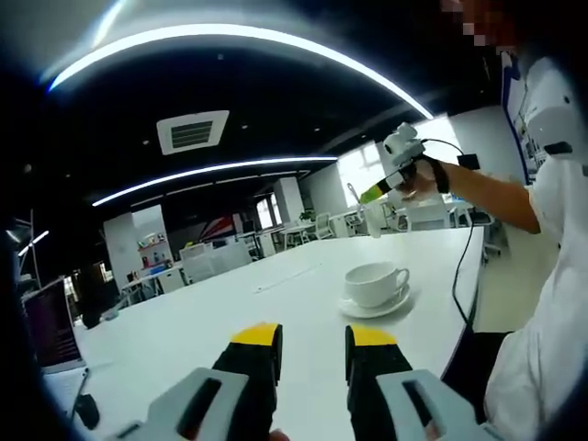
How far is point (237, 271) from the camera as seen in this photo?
1.02 m

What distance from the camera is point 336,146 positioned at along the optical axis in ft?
15.55

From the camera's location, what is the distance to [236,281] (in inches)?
31.91

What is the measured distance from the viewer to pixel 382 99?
2.77 metres

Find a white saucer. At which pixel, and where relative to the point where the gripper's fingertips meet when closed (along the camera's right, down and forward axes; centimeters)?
[360,310], offset (10.3, 8.7, 20.9)

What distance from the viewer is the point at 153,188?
345.6 cm

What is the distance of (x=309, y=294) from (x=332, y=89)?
10.108ft

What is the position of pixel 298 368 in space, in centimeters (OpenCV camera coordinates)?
(-1.2, 18.6, 22.6)

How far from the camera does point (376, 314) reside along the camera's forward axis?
296mm

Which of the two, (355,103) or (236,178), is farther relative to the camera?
(236,178)

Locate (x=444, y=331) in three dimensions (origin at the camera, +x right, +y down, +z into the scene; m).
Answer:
(0.195, 0.135, 0.199)

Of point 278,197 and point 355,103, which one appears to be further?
point 278,197

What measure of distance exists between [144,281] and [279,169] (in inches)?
174.49

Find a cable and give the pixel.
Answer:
[458,265]

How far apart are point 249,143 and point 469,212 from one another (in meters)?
3.82

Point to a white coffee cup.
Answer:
[378, 280]

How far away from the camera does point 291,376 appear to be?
0.700 ft

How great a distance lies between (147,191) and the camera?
342.3cm

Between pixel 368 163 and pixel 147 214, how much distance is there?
576.3 cm

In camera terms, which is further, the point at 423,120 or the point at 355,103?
the point at 423,120

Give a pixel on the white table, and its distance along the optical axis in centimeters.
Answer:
(230,322), 42.0 centimeters
